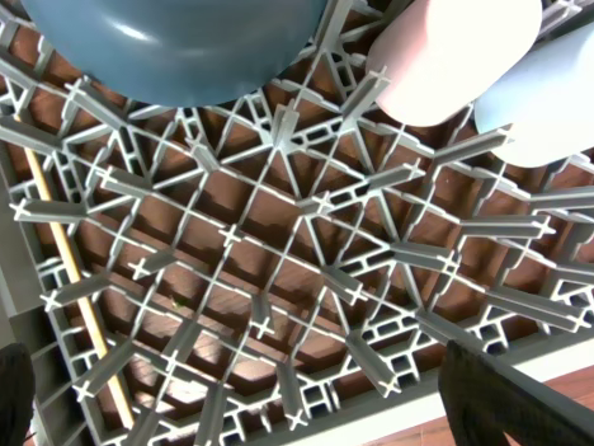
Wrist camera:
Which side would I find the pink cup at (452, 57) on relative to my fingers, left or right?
right
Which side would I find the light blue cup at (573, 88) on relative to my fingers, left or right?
right
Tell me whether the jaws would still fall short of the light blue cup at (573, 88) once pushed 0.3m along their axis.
no
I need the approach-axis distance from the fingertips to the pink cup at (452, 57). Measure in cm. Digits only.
15.6
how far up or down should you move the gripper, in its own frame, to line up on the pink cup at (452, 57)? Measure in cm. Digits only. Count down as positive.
-6.3
